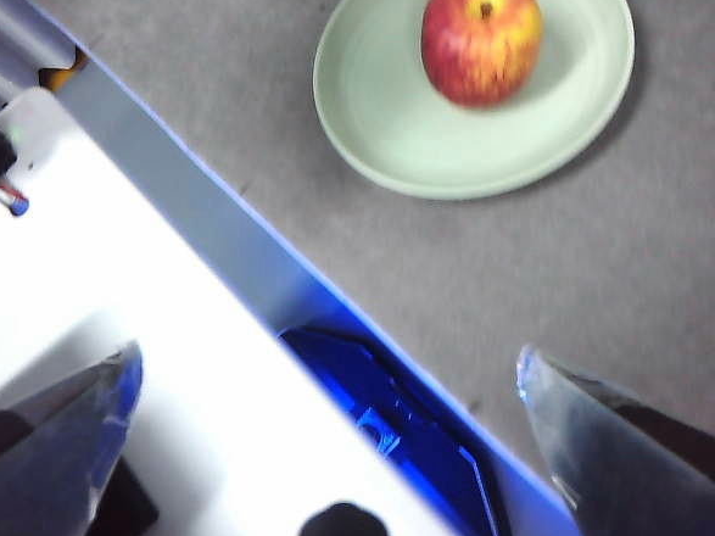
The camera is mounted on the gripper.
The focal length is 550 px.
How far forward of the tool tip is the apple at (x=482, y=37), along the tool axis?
Roughly 21 cm.
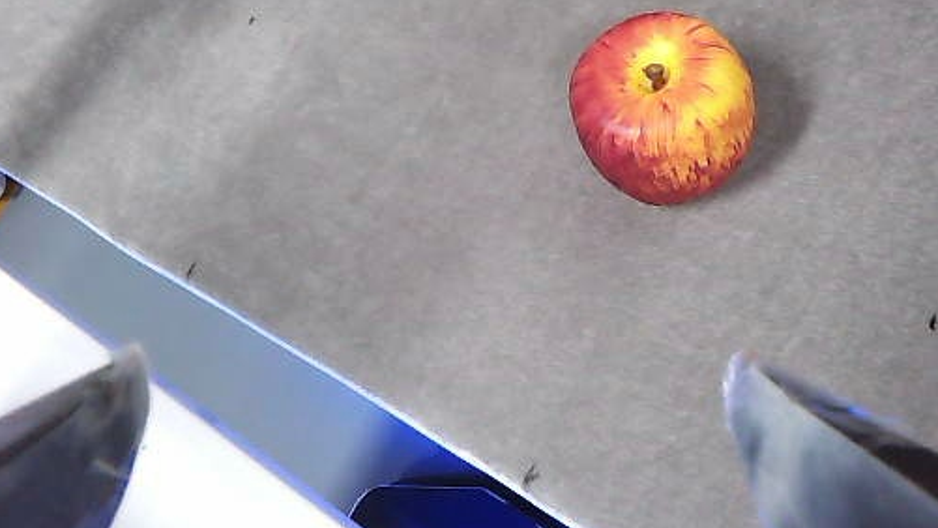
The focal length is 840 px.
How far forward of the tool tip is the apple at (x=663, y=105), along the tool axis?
Roughly 19 cm.
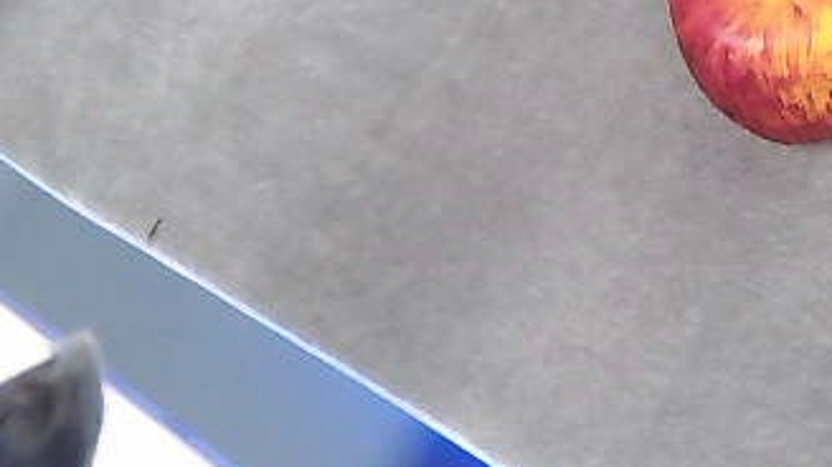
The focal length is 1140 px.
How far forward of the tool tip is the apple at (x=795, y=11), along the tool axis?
Roughly 19 cm.
